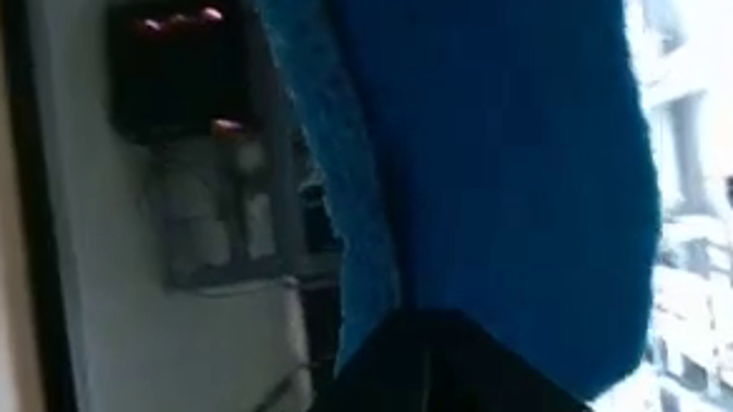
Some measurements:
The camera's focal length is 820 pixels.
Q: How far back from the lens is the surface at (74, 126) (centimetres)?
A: about 249.6 cm
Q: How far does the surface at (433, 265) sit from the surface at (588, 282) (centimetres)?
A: about 2.6 cm
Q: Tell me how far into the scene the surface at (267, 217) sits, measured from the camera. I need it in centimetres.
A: about 330.0 cm
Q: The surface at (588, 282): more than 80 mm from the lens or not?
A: yes
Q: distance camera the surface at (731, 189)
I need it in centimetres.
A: about 378.0 cm
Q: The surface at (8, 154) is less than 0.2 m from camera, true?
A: no
